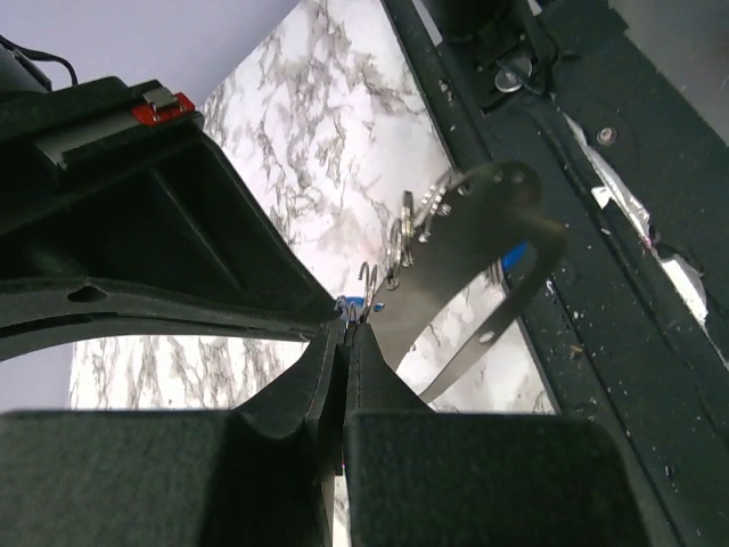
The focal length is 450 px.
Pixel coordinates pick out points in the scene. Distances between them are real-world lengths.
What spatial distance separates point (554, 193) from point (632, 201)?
5.3cm

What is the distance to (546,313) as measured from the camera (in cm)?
30.2

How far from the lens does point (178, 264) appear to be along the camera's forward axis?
0.142m

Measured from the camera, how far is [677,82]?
0.934 ft

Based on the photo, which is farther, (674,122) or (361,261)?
(361,261)

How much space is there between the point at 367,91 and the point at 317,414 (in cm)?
45.1

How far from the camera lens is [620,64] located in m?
0.310

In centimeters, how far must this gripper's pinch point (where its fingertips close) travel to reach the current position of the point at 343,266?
27.4

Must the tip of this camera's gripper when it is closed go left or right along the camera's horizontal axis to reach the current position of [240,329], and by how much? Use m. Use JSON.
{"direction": "left", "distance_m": 0.038}

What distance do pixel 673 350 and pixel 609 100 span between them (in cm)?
17.4

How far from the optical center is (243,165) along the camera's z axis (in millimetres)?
581

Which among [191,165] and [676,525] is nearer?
[191,165]

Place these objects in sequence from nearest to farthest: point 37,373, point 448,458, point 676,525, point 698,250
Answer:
point 448,458 < point 676,525 < point 698,250 < point 37,373

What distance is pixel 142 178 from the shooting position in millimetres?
137

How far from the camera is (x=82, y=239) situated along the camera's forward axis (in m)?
0.127

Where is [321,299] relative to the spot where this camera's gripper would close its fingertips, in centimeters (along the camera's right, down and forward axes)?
(-1.0, -1.1, 1.6)

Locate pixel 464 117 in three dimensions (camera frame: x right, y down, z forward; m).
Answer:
(0.084, -0.141, 0.389)

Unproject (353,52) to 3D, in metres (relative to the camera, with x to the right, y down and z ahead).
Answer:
(-0.017, -0.257, 0.505)

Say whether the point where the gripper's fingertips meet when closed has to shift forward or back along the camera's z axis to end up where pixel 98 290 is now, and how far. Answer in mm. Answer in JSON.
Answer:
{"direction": "back", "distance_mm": 28}

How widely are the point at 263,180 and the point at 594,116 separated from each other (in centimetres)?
36.7

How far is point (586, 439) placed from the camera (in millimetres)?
33

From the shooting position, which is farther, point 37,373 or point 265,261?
point 37,373

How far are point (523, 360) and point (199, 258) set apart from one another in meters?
0.228

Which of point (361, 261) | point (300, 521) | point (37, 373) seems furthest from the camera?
point (37, 373)

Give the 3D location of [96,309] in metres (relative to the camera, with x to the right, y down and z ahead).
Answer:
(-0.079, 0.009, 0.128)

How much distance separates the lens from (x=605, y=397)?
26.8 centimetres

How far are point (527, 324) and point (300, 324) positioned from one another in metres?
0.203
